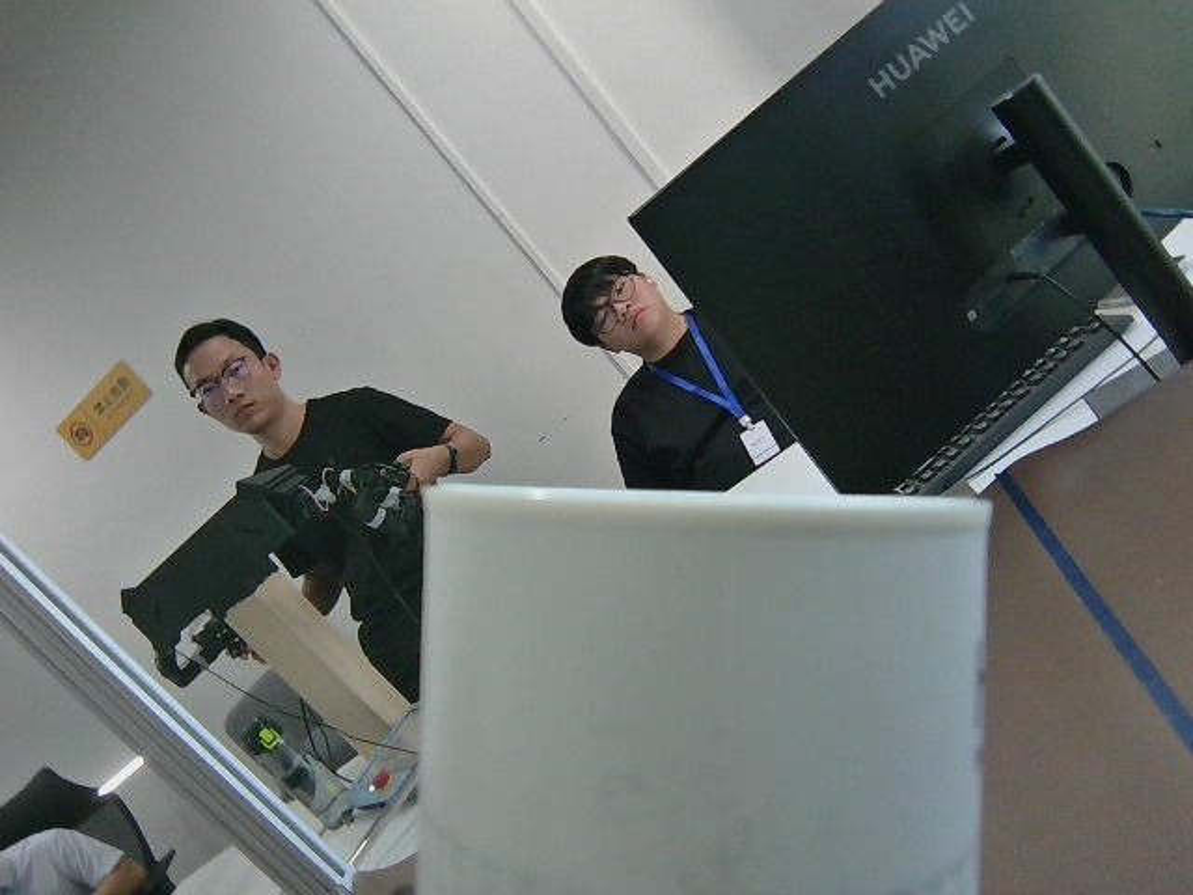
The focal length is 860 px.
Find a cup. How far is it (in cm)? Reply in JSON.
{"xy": [694, 694], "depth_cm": 9.5}
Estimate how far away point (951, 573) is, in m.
0.108
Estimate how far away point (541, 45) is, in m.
2.459
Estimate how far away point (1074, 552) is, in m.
0.556
